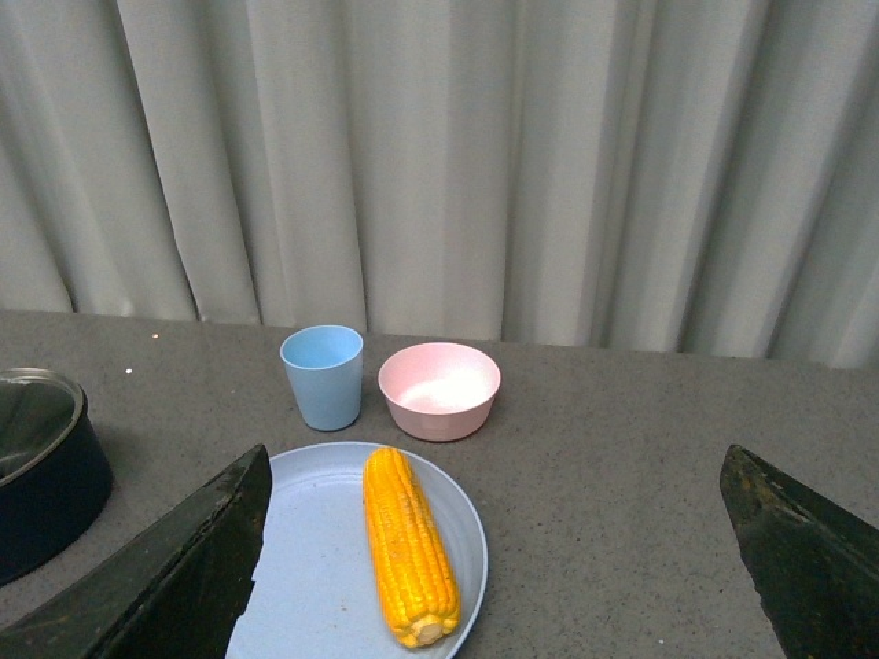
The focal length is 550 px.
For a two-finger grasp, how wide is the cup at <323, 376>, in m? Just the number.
0.067

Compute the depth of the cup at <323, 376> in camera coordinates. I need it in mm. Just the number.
490

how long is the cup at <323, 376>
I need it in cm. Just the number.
10.3

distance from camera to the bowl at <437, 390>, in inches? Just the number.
23.1

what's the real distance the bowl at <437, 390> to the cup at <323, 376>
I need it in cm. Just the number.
14.2

